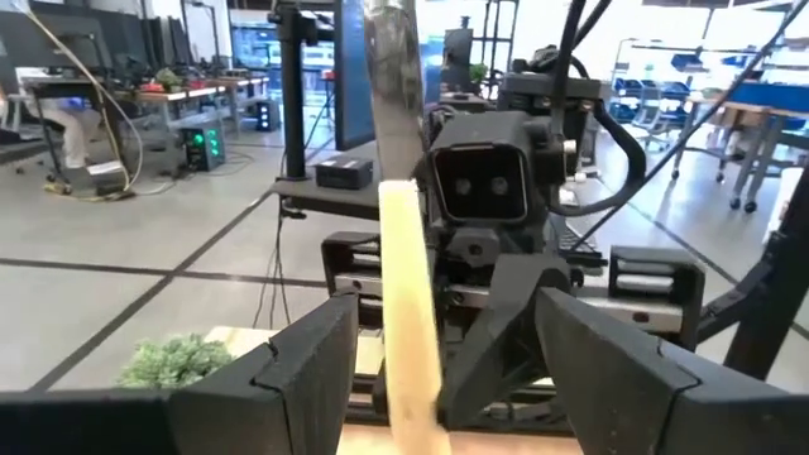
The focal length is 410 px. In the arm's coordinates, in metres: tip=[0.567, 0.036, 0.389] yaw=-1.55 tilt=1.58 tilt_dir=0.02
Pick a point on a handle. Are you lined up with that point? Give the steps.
Handle: at (411, 315)
Where the gripper would land, going straight down: (438, 405)
Offset right in the image ≈ -0.009 m
Offset up in the image ≈ 0.009 m
Image right, in the arm's axes = (cos(yaw), sin(yaw)) = (cos(-1.55), sin(-1.55)) = (0.021, -1.000)
Image up, in the arm's axes = (-sin(yaw), cos(yaw)) = (1.000, 0.021)
Move = offset right * image right + offset up * image up = -0.009 * (0.021, -1.000) + 0.009 * (1.000, 0.021) = (0.009, 0.009) m
New position = tip + move = (0.567, 0.036) + (0.009, 0.009) = (0.576, 0.045) m
Distance to move = sqrt(0.009^2 + 0.009^2) = 0.013 m
Lined up (within 0.02 m)? 0.013 < 0.02, so yes
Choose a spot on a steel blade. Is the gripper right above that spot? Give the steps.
Steel blade: at (393, 87)
Where the gripper would land, going straight down: (438, 405)
Offset right in the image ≈ -0.016 m
Offset up in the image ≈ 0.051 m
Image right, in the arm's axes = (cos(yaw), sin(yaw)) = (cos(-1.55), sin(-1.55)) = (0.021, -1.000)
Image up, in the arm's axes = (-sin(yaw), cos(yaw)) = (1.000, 0.021)
Move = offset right * image right + offset up * image up = -0.016 * (0.021, -1.000) + 0.051 * (1.000, 0.021) = (0.051, 0.017) m
New position = tip + move = (0.567, 0.036) + (0.051, 0.017) = (0.618, 0.053) m
Distance to move = sqrt(0.051^2 + 0.017^2) = 0.054 m
Lined up (within 0.02 m)? 0.054 >= 0.02, so no
